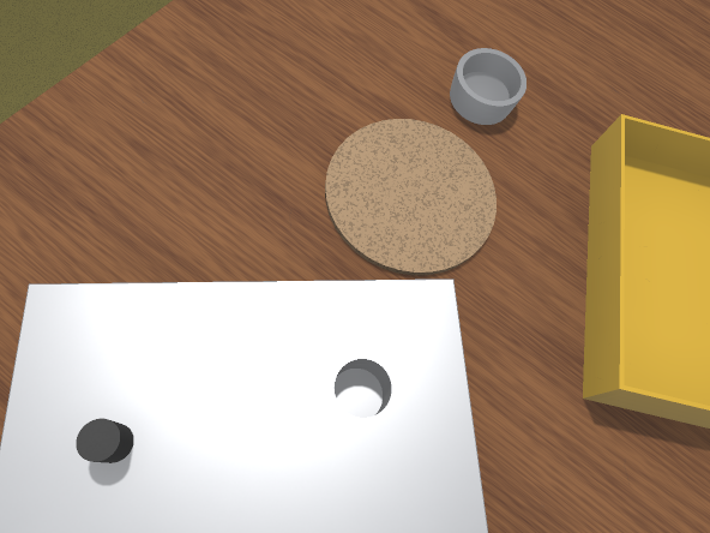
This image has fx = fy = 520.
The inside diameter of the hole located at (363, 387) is 2.2 cm.
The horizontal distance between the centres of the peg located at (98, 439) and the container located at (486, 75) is 24.0 cm.
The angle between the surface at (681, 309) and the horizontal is 0 degrees.
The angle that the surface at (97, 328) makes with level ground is 0 degrees.
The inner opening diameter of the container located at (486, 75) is 3.2 cm.
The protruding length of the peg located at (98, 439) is 1.6 cm.
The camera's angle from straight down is 23 degrees.
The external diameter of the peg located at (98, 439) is 1.3 cm.
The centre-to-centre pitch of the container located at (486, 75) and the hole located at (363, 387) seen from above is 17.9 cm.
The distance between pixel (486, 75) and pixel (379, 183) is 9.6 cm.
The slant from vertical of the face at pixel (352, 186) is 90 degrees.
